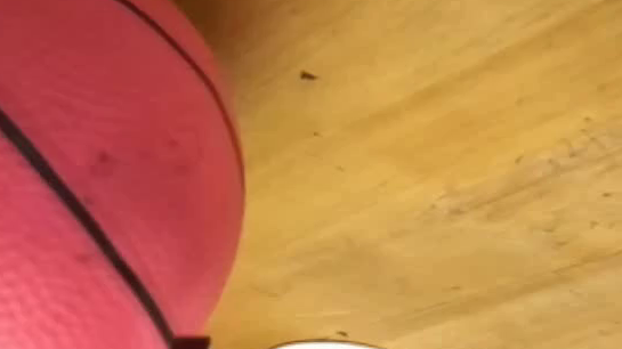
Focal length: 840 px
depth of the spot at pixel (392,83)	235 mm.
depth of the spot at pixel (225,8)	216 mm.
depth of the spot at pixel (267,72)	237 mm.
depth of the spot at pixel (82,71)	148 mm.
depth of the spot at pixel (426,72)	230 mm.
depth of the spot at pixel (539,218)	288 mm.
